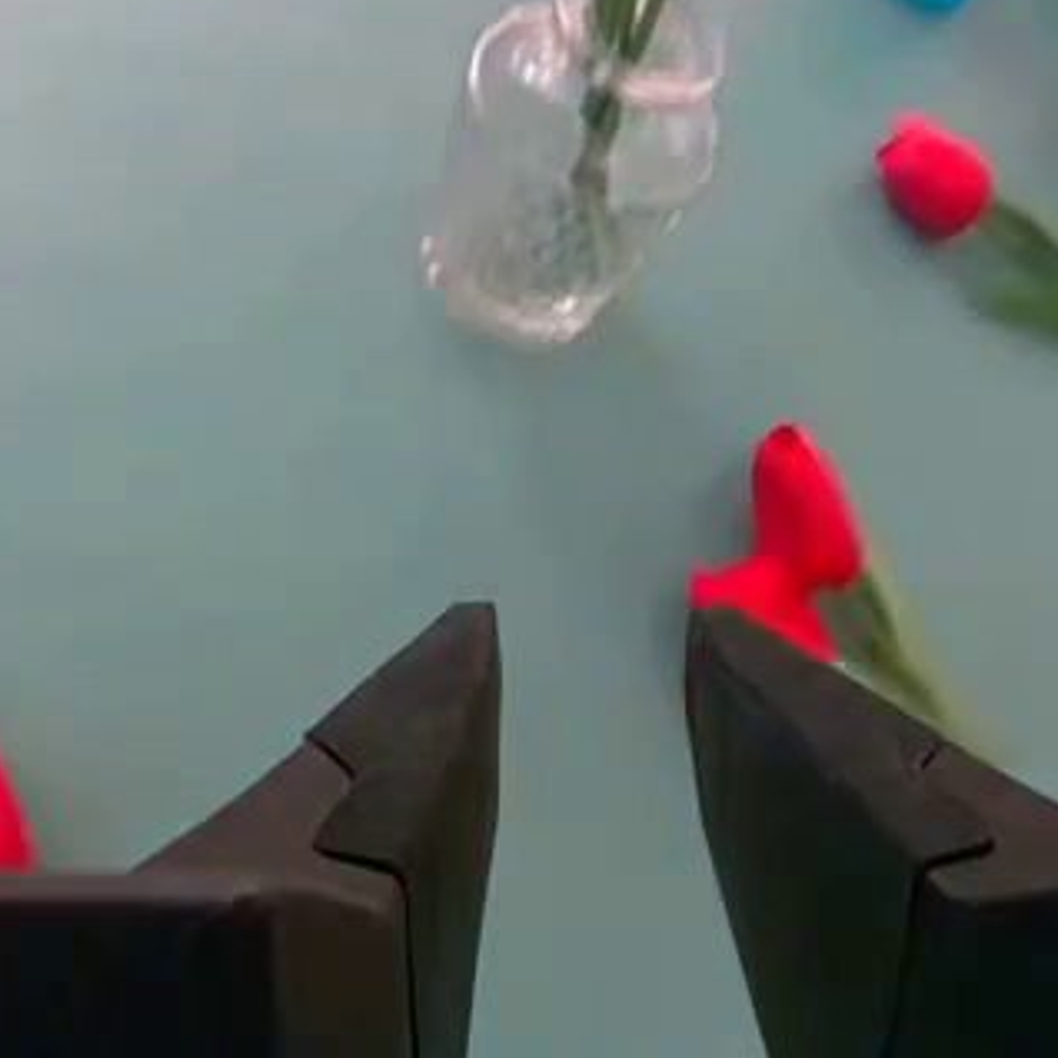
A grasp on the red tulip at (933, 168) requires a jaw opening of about 44 millimetres.
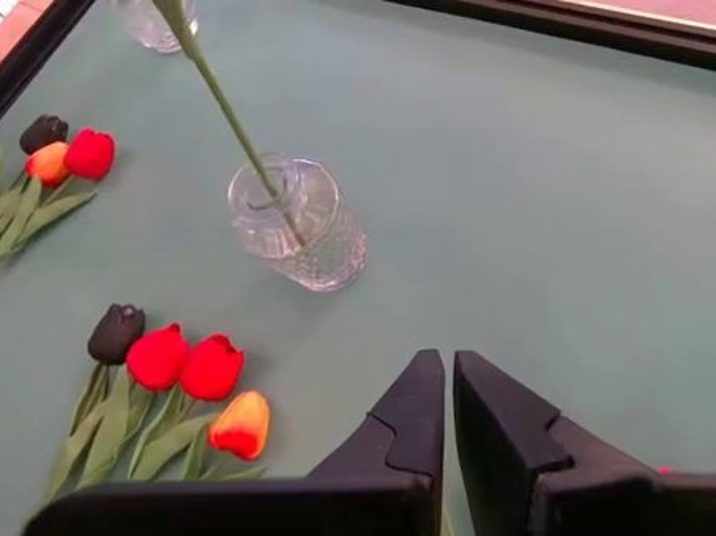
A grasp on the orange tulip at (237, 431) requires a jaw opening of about 30 millimetres.
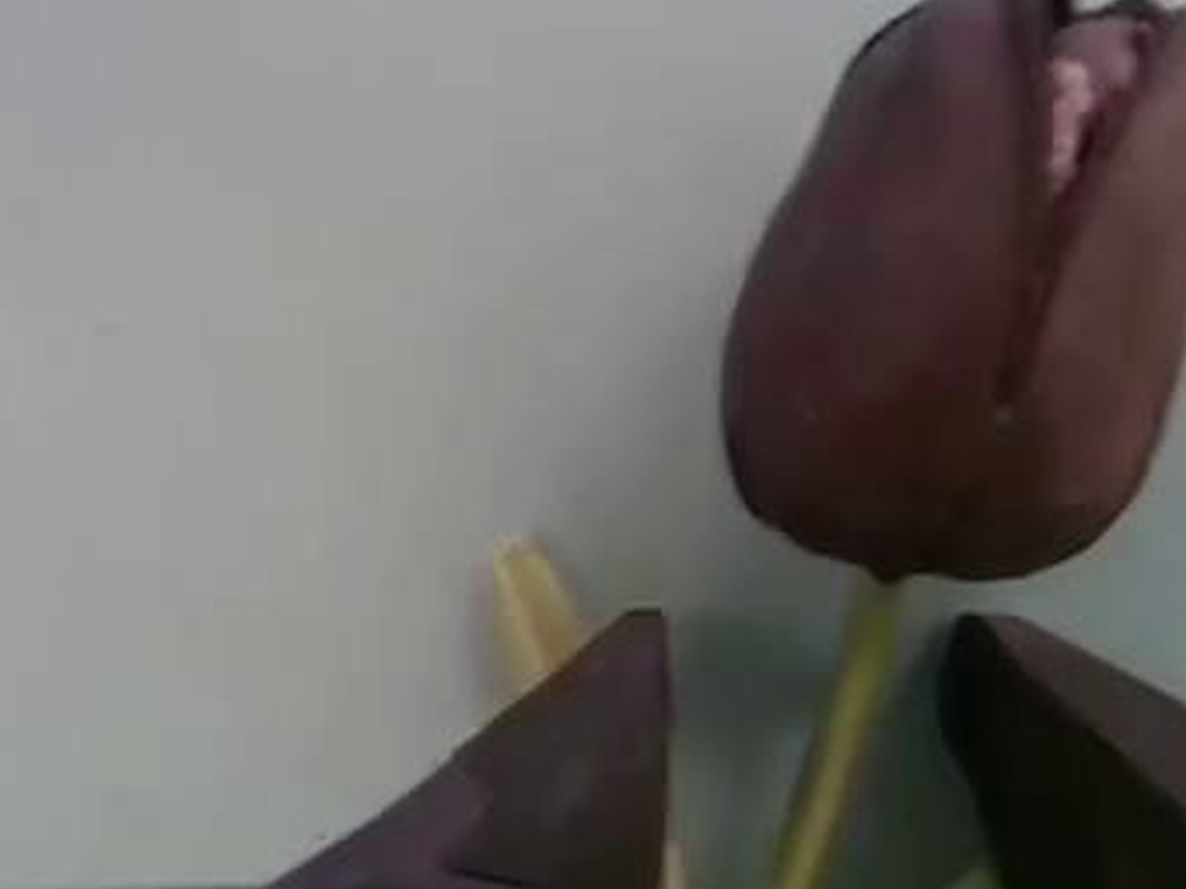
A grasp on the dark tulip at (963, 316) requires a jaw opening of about 29 millimetres.
